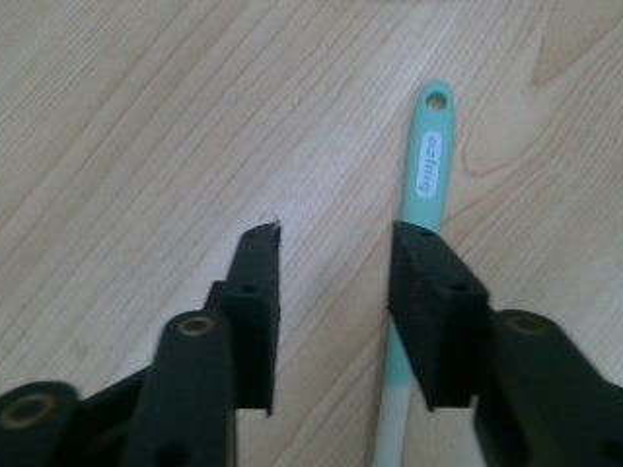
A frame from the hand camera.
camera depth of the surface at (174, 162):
6.5 in.
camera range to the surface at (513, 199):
6.1 in.
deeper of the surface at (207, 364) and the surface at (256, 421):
The surface at (256, 421).
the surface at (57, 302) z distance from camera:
6.3 in.
